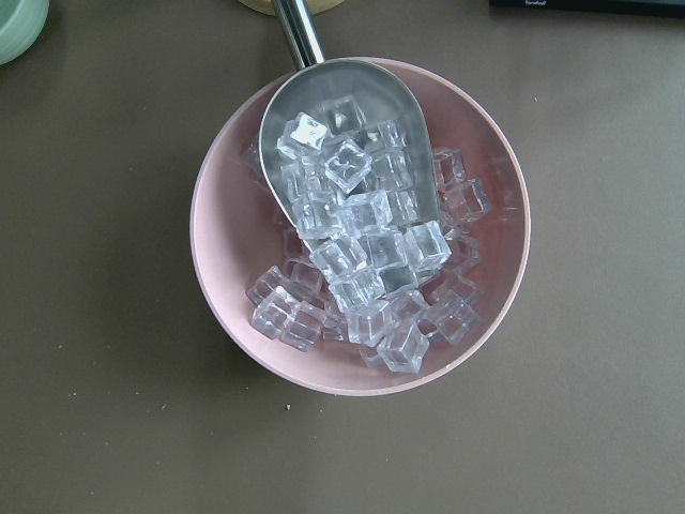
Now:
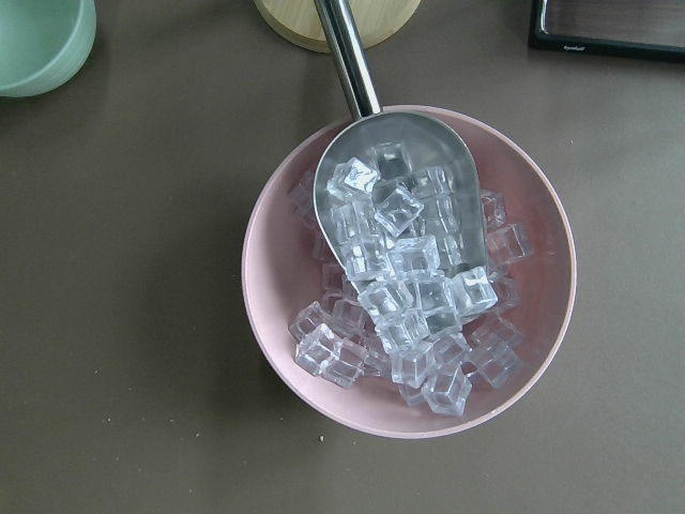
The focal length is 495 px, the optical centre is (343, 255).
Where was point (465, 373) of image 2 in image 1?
[423, 331]
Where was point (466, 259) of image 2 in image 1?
[420, 216]
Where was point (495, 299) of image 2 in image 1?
[448, 253]
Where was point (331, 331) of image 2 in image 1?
[289, 294]
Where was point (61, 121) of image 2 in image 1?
[18, 95]
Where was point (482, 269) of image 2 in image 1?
[436, 223]
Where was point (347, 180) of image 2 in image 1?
[294, 135]
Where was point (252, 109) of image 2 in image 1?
[210, 76]
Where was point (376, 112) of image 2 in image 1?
[319, 62]
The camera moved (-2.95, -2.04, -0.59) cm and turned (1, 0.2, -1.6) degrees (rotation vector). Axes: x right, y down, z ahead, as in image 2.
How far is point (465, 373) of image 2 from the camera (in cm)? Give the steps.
Match in image 1: (423, 331)
Lens distortion: small
Without the rotation = (423, 331) rotated by (-1, -0.2, 1.6) degrees = (419, 342)
Parallax in x = 419 − 465 = -46 px
Pixels from centre = 419 − 343 = 76 px
Depth = (focal length × move right − pixels from centre × move ahead) ÷ parallax = (495 × (-2.95) − 76 × (-0.59)) ÷ (-46) = (-1460.25 − (-44.84)) ÷ (-46) = -1415.41 ÷ (-46) = 30.8 cm
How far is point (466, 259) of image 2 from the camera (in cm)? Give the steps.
Match in image 1: (420, 216)
Lens distortion: small
Without the rotation = (420, 216) rotated by (-1, -0.2, 1.6) degrees = (419, 227)
Parallax in x = 419 − 466 = -47 px
Pixels from centre = 419 − 343 = 76 px
Depth = (focal length × move right − pixels from centre × move ahead) ÷ parallax = (495 × (-2.95) − 76 × (-0.59)) ÷ (-47) = (-1460.25 − (-44.84)) ÷ (-47) = -1415.41 ÷ (-47) = 30.1 cm
